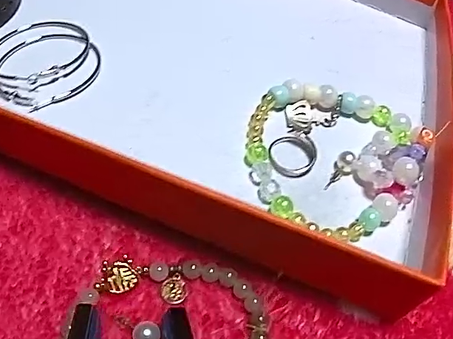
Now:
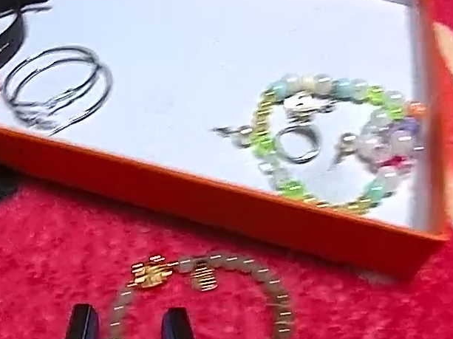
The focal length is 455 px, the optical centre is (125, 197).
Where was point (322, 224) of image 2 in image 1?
[311, 249]
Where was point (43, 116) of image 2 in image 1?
[23, 91]
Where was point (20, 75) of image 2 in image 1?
[6, 46]
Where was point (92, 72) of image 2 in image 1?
[81, 50]
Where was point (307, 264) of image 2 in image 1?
[287, 289]
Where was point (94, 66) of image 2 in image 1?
[85, 45]
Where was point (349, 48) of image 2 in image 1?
[359, 63]
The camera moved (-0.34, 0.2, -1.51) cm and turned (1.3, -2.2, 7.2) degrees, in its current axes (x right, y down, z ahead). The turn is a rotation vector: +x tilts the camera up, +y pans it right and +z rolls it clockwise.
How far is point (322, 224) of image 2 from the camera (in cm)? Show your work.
Match in image 1: (311, 249)
Lens distortion: too large to triangulate
Depth by eye ≈ 12.8 cm
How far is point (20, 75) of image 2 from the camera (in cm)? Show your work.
Match in image 1: (6, 46)
Lens distortion: too large to triangulate
Depth by eye ≈ 23.1 cm
